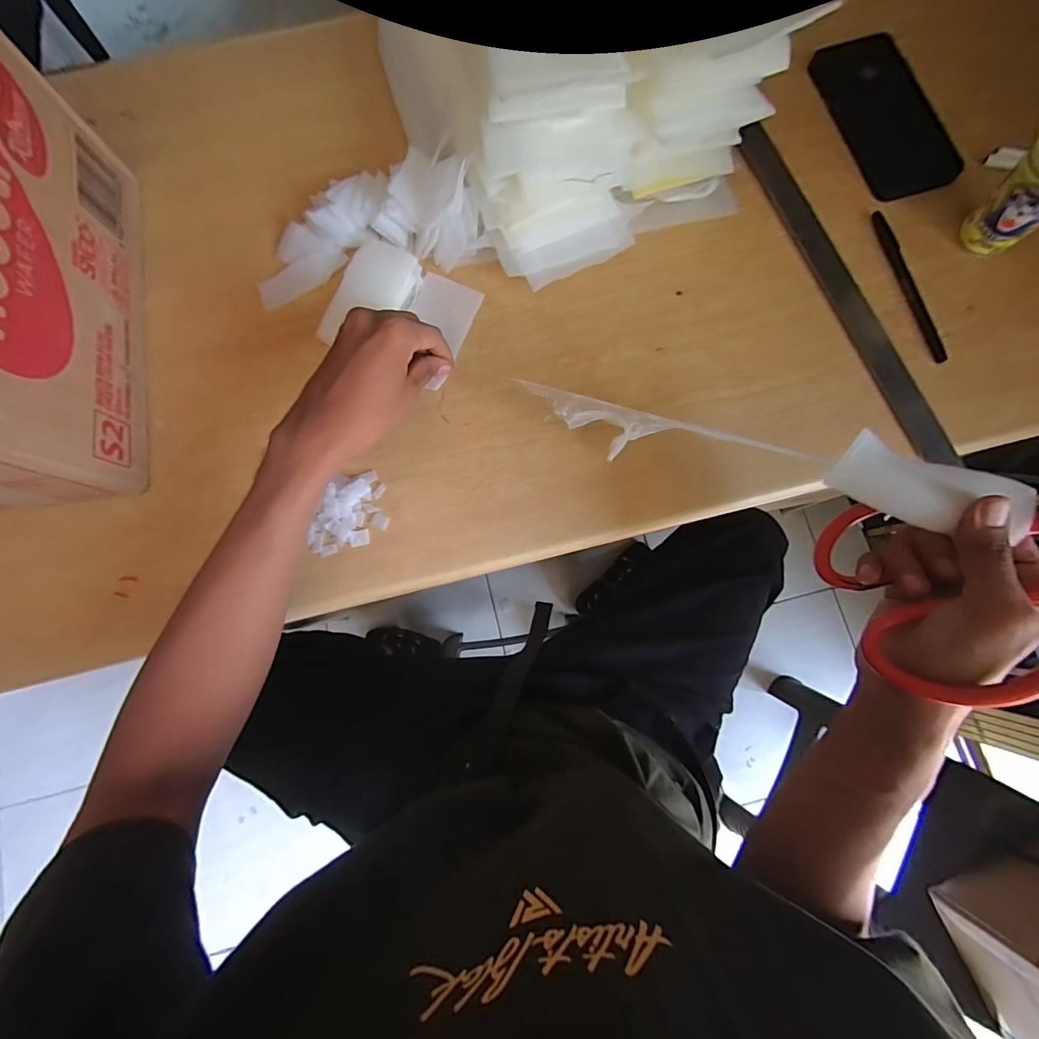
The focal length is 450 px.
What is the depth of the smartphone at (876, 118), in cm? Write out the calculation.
Opposite edges: (845, 42), (925, 193)
Real span across the line of sight ≈ 15.6 cm
Span in the image = √((925 − 845)² + (193 − 42)²) = 171 px
Depth = focal length × real span / span in the image = 450 × 15.6 / 171 = 41.1 cm
